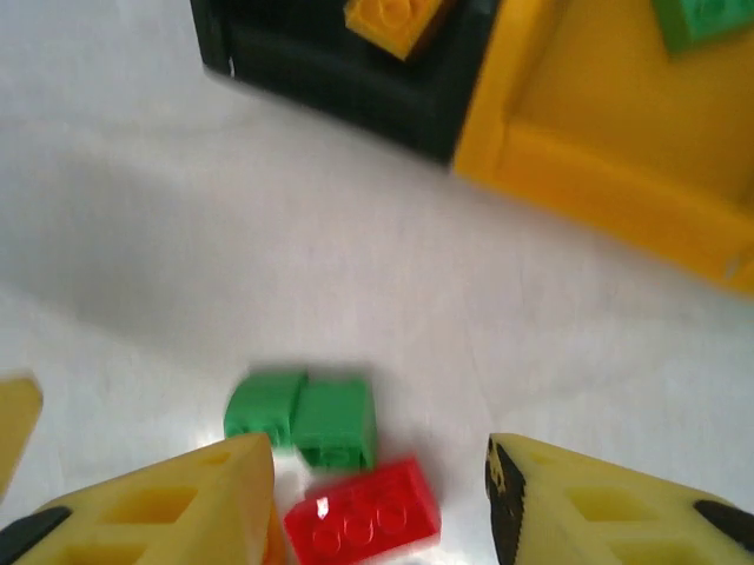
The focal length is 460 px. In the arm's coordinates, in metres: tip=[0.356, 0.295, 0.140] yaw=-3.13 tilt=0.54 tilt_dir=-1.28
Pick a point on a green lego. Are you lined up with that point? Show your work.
Green lego: pixel (263, 403)
Where the gripper would land: (422, 373)
Error right in the picture ≈ -0.069 m
Error up in the picture ≈ -0.011 m
Picture right, in the arm's axes = (cos(yaw), sin(yaw)) = (cos(-3.13), sin(-3.13)) = (-1.000, -0.012)
Picture up, in the arm's axes = (-sin(yaw), cos(yaw)) = (0.012, -1.000)
Move = error right × picture right + error up × picture up = -0.069 × (-1.000, -0.012) + (-0.011) × (0.012, -1.000) = (0.069, 0.012) m
Goal = tip + move = (0.356, 0.295) + (0.069, 0.012) = (0.425, 0.307) m
Distance to move = √(0.069² + 0.012²) = 0.070 m
Lined up (within 0.02 m)? 0.070 ≥ 0.02, so no
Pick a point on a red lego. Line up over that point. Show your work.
Red lego: pixel (370, 514)
Where the gripper would land: (422, 373)
Error right in the picture ≈ -0.022 m
Error up in the picture ≈ -0.059 m
Picture right, in the arm's axes = (cos(yaw), sin(yaw)) = (cos(-3.13), sin(-3.13)) = (-1.000, -0.012)
Picture up, in the arm's axes = (-sin(yaw), cos(yaw)) = (0.012, -1.000)
Move = error right × picture right + error up × picture up = -0.022 × (-1.000, -0.012) + (-0.059) × (0.012, -1.000) = (0.021, 0.059) m
Goal = tip + move = (0.356, 0.295) + (0.021, 0.059) = (0.377, 0.354) m
Distance to move = √(0.021² + 0.059²) = 0.063 m
Lined up to begin with (within 0.02 m)? 0.063 ≥ 0.02, so no
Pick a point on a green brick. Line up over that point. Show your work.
Green brick: pixel (333, 426)
Where the gripper would land: (422, 373)
Error right in the picture ≈ -0.037 m
Error up in the picture ≈ -0.021 m
Picture right, in the arm's axes = (cos(yaw), sin(yaw)) = (cos(-3.13), sin(-3.13)) = (-1.000, -0.012)
Picture up, in the arm's axes = (-sin(yaw), cos(yaw)) = (0.012, -1.000)
Move = error right × picture right + error up × picture up = -0.037 × (-1.000, -0.012) + (-0.021) × (0.012, -1.000) = (0.037, 0.021) m
Goal = tip + move = (0.356, 0.295) + (0.037, 0.021) = (0.393, 0.316) m
Distance to move = √(0.037² + 0.021²) = 0.043 m
Lined up to begin with (within 0.02 m)? 0.043 ≥ 0.02, so no
